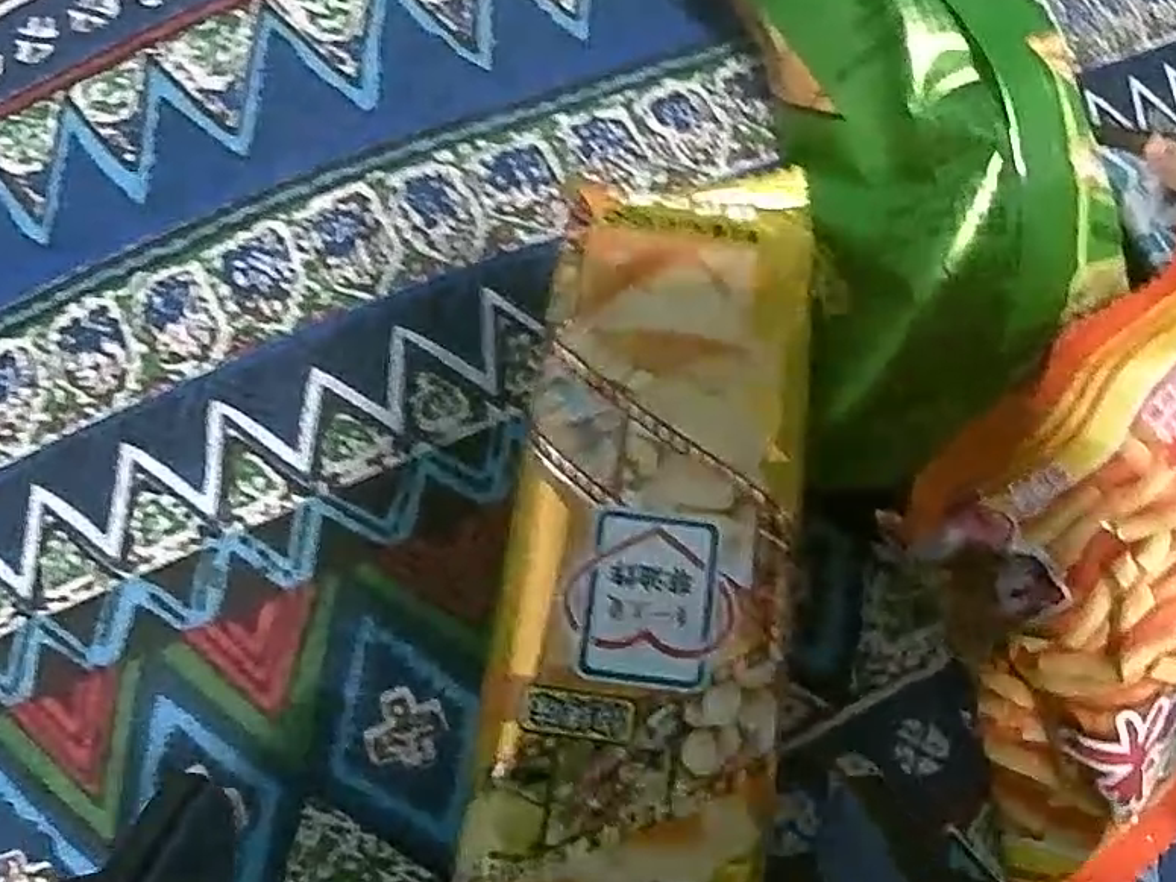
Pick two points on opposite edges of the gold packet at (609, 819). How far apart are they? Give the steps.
Real span ≈ 3.9 cm
Opposite edges: (472, 798), (763, 844)
Span in pixels = √((763 - 472)² + (844 - 798)²) = 295 px
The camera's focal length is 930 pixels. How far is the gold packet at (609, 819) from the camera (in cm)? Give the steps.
Distance = focal length · real span / span in pixels = 930 · 3.9 / 295 = 12.3 cm
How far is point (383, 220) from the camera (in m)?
0.169
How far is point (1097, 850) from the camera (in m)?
0.127
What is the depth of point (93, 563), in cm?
15.2
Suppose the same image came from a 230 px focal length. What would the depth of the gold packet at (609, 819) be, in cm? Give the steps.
Distance = focal length · real span / span in pixels = 230 · 3.9 / 295 = 3.0 cm
